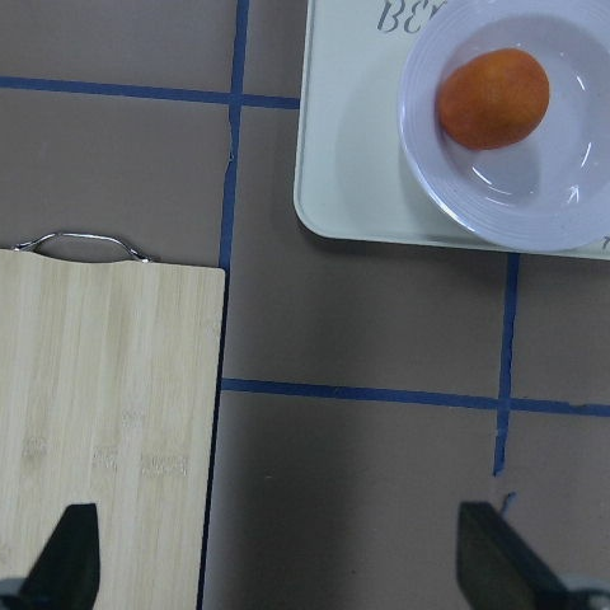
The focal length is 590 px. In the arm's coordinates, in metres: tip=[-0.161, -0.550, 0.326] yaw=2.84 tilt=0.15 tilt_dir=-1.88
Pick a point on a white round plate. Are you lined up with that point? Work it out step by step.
White round plate: at (549, 191)
Where the gripper would land: (242, 392)
Offset right in the image ≈ 0.260 m
Offset up in the image ≈ 0.166 m
Image right, in the arm's axes = (cos(yaw), sin(yaw)) = (cos(2.84), sin(2.84)) = (-0.955, 0.297)
Image up, in the arm's axes = (-sin(yaw), cos(yaw)) = (-0.297, -0.955)
Move = offset right * image right + offset up * image up = 0.260 * (-0.955, 0.297) + 0.166 * (-0.297, -0.955) = (-0.298, -0.081) m
New position = tip + move = (-0.161, -0.550) + (-0.298, -0.081) = (-0.459, -0.631) m
Length of the move = sqrt((-0.298)^2 + (-0.081)^2) = 0.309 m
Lined up (within 0.02 m)? 0.309 >= 0.02, so no
